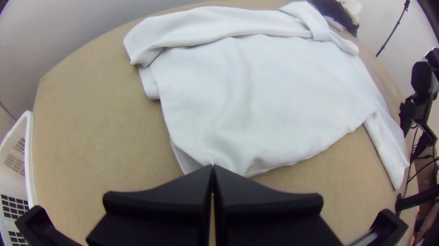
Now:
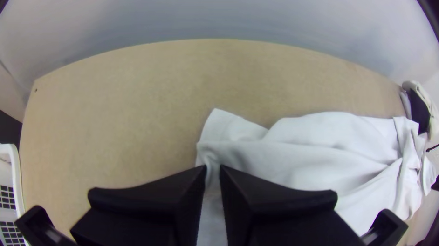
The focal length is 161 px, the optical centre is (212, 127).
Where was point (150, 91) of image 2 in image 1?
[110, 42]
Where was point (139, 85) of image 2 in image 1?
[105, 43]
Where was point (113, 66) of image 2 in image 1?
[92, 44]
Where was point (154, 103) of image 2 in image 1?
[113, 43]
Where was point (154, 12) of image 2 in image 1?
[104, 27]
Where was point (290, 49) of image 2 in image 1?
[173, 9]
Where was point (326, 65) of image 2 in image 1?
[199, 6]
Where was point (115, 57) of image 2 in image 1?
[92, 42]
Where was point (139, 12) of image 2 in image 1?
[96, 29]
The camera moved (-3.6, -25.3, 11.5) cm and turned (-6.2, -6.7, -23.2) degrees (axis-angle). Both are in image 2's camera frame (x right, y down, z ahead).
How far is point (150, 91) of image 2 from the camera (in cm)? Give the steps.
Same point in image 1: (110, 42)
Lens distortion: too large to triangulate
Depth by eye ~ 14.9 cm
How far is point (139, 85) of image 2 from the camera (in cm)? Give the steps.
Same point in image 1: (105, 43)
Lens distortion: too large to triangulate
Depth by eye ~ 15.0 cm
